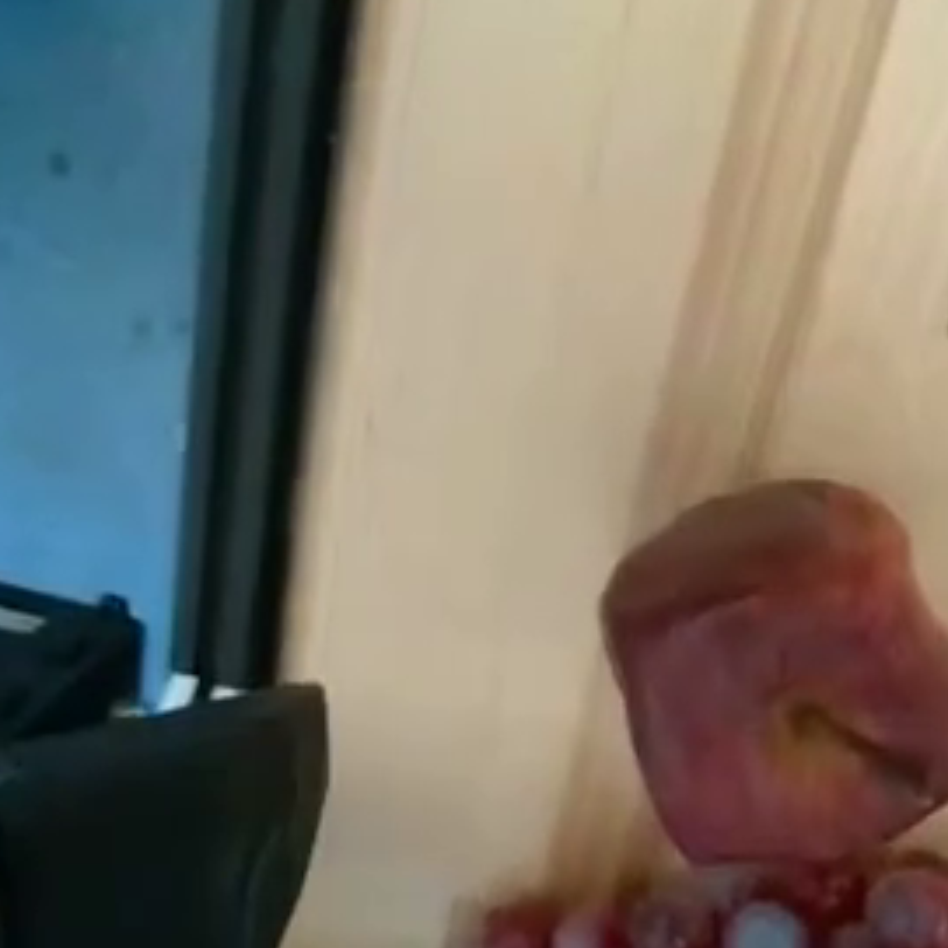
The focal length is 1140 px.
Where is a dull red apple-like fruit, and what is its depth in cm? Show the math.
Location: (792, 680)
Edges: (632, 734), (936, 617)
Span in the image = √((936 - 632)² + (734 - 617)²) = 326 px
Actual span ≈ 5.0 cm
Depth = focal length × actual span / span in the image = 1140 × 5.0 / 326 = 17.5 cm
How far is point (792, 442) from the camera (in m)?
0.228
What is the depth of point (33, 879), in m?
0.068
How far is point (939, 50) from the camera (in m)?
0.199
